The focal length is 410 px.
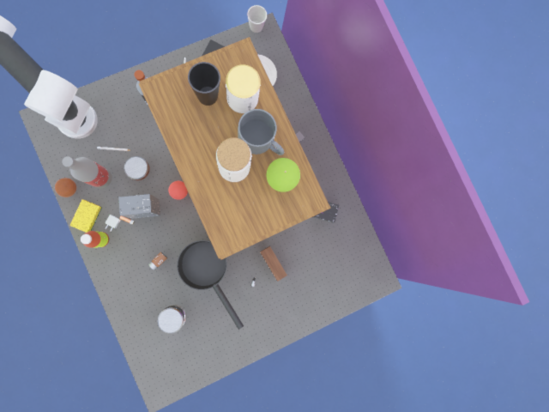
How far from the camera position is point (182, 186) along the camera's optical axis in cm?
145.7

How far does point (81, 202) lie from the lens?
145.0 cm

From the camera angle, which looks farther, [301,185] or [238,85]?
[301,185]

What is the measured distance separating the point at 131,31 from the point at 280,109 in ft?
5.949

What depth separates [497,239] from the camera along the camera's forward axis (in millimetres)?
1006

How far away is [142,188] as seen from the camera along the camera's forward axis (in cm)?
150.4

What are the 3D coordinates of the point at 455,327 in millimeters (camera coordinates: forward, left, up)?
(2399, -1059, -712)

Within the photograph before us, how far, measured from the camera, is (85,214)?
56.98 inches

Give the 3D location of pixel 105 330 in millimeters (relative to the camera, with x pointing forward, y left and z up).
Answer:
(2221, 920, -673)

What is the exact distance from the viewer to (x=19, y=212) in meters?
2.236

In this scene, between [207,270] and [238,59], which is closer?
[238,59]

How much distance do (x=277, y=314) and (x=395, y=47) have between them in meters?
0.975

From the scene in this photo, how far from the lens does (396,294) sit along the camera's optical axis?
7.826 feet

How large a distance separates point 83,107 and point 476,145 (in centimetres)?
220.0

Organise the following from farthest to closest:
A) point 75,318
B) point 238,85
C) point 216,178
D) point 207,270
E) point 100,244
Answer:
point 75,318 > point 207,270 > point 100,244 > point 216,178 > point 238,85

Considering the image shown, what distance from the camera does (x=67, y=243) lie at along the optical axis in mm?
2244

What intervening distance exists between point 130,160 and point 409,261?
3.617 feet

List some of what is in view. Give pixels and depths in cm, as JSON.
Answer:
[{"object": "jar", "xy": [233, 159], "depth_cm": 82.0}, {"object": "ball", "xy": [65, 187], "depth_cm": 141.5}, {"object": "bottle", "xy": [94, 239], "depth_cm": 135.1}, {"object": "cup", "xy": [205, 81], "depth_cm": 94.7}]
